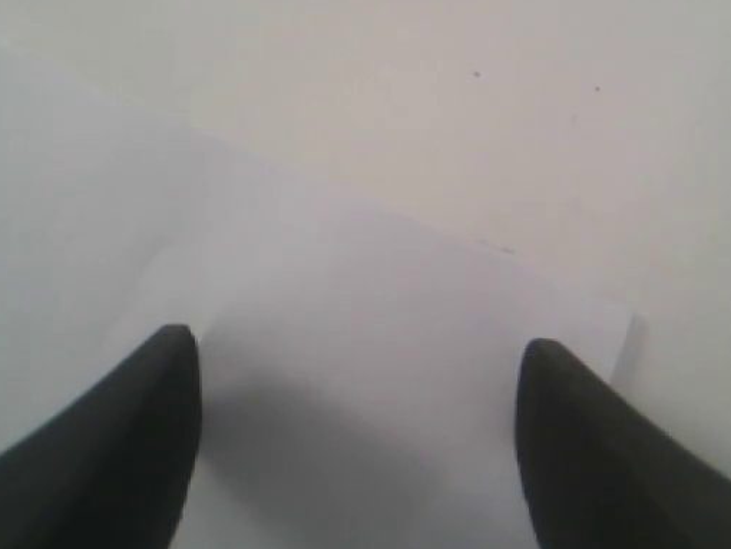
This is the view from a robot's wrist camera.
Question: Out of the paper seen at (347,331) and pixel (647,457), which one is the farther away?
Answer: The paper seen at (347,331)

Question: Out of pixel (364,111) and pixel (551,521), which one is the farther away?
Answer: Pixel (364,111)

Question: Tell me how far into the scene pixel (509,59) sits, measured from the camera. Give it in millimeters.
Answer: 137mm

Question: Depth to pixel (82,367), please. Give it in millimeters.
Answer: 131mm

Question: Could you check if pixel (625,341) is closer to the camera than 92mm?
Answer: No

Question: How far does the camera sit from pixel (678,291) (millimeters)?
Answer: 134mm

